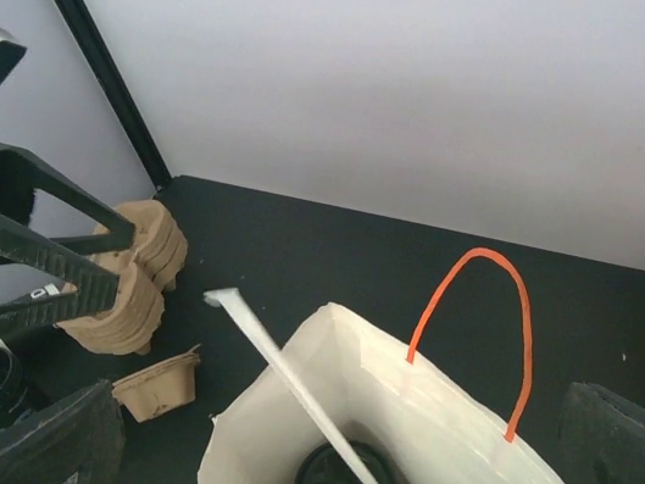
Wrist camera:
### Need depth of the white wrapped straw at (295, 383) from the camera.
A. 0.183 metres
B. 0.328 metres
B.

### depth from camera for the spot at pixel (161, 302)
A. 0.417 metres
B. 0.667 metres
B.

### Please estimate how far the spot at pixel (244, 217) lies from the spot at pixel (540, 231).
A. 0.473 metres
B. 0.271 metres
C. 0.088 metres
D. 0.155 metres
A.

### What's the spatial distance between the white wrapped straw at (295, 383) and the spot at pixel (371, 92)?
A. 0.886 metres
B. 1.869 metres
C. 3.941 metres
D. 0.420 metres
D.

